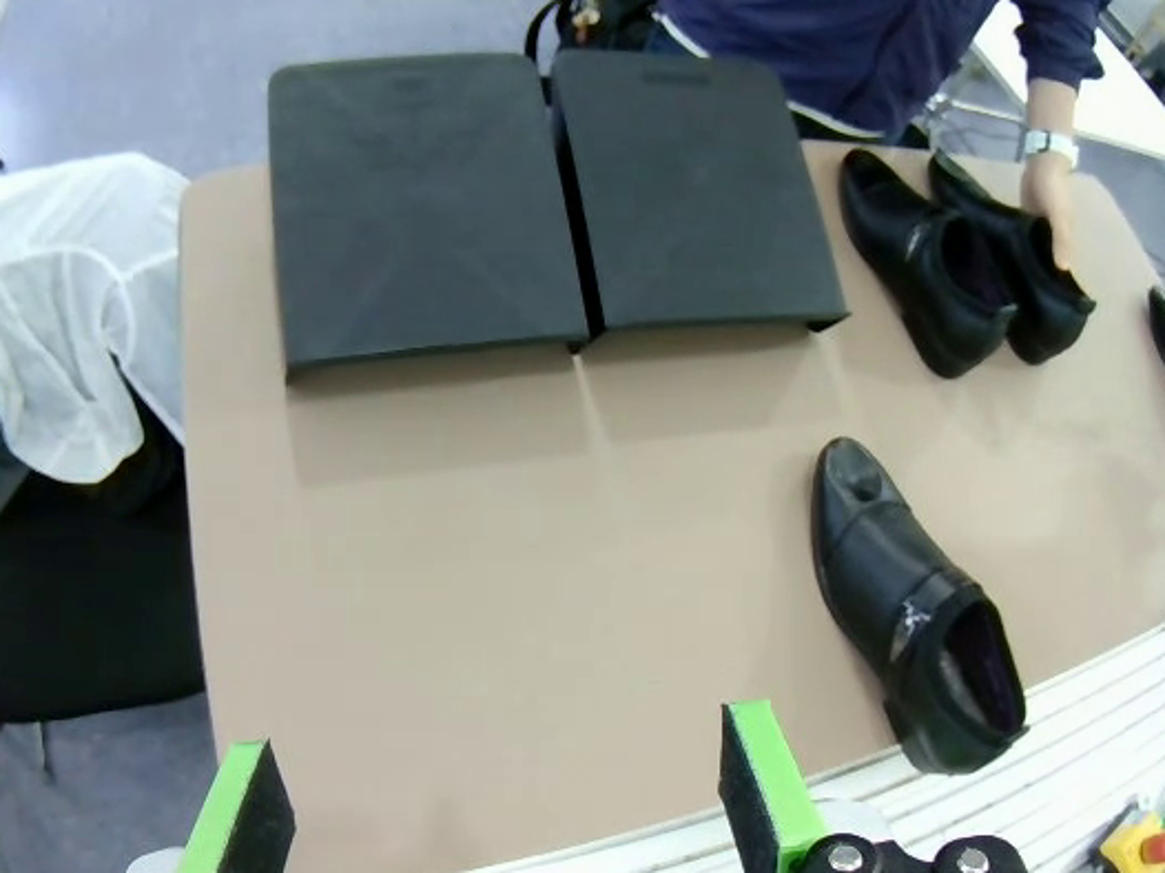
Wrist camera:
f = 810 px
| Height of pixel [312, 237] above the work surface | 85 mm. |
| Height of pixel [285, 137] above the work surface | 106 mm. |
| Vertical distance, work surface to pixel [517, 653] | 0 mm. |
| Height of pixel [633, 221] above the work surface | 82 mm. |
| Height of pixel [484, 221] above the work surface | 86 mm. |
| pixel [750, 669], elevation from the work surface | 0 mm. |
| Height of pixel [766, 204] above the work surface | 85 mm. |
